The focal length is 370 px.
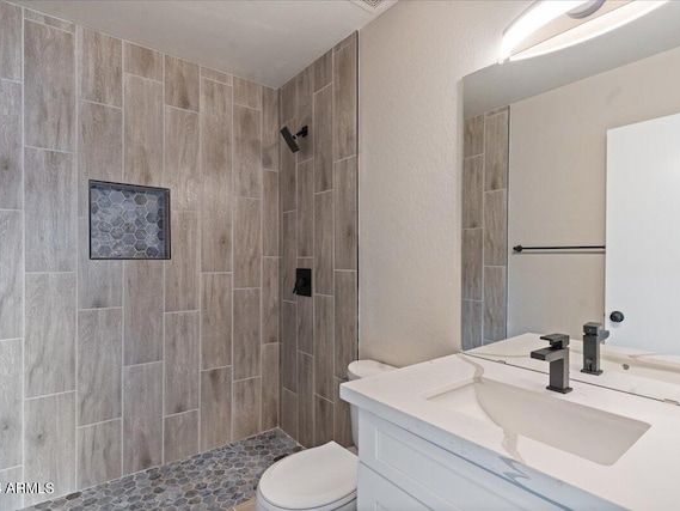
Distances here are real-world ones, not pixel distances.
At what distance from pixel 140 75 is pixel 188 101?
0.26 m

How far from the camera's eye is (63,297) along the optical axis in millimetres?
1892

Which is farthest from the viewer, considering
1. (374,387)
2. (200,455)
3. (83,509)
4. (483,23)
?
(200,455)

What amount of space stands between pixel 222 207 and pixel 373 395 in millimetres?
1724

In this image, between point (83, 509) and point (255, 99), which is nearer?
point (83, 509)

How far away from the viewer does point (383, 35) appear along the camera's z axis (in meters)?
1.73

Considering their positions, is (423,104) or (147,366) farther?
(147,366)

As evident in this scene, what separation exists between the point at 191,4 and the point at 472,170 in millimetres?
1471

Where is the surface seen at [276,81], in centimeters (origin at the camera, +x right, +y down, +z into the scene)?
(-41, -114, 247)

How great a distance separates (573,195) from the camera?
112 centimetres

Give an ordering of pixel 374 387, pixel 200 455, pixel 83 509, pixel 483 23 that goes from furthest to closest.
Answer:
pixel 200 455 → pixel 83 509 → pixel 483 23 → pixel 374 387

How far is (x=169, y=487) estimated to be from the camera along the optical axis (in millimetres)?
1955

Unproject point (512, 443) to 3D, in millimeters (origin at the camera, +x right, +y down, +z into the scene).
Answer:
(339, 368, 723)

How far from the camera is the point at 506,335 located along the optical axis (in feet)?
4.26

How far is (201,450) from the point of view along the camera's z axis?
89.5 inches

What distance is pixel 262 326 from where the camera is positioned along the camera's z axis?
253 cm

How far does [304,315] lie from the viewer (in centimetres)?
231

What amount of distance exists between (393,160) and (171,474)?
2033 millimetres

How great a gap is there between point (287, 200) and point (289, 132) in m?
0.43

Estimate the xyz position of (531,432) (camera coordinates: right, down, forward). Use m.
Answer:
(0.52, 0.48, 1.01)

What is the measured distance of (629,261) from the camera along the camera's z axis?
100cm

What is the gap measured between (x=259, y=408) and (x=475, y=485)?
6.65 ft
